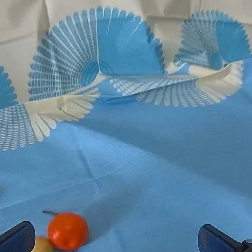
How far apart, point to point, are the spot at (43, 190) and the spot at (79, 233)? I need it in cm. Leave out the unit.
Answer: 8.9
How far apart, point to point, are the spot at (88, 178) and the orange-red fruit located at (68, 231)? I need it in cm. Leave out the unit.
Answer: 8.6
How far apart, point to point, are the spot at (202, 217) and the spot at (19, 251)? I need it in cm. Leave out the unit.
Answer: 17.6
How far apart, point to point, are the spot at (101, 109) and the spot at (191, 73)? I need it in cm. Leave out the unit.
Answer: 18.6
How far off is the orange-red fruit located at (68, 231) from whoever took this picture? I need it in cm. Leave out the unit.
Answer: 20.3
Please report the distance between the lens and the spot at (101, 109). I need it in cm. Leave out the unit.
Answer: 40.3
